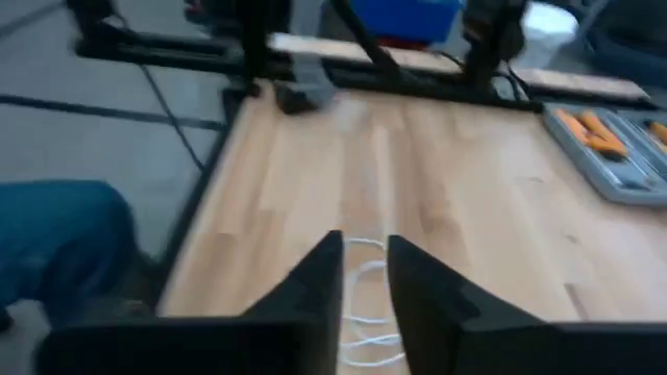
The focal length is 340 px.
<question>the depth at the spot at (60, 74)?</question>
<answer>approximately 176.8 cm</answer>
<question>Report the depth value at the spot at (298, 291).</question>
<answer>approximately 6.6 cm</answer>
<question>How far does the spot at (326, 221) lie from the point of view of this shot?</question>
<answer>approximately 34.7 cm</answer>
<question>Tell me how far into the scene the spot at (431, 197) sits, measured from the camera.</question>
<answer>approximately 39.1 cm</answer>
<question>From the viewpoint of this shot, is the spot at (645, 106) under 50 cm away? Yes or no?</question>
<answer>no</answer>
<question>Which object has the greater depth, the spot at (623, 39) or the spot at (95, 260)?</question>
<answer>the spot at (623, 39)</answer>
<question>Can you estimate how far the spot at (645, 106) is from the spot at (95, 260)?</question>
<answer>approximately 92.2 cm</answer>
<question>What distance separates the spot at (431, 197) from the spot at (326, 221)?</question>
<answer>approximately 13.1 cm</answer>
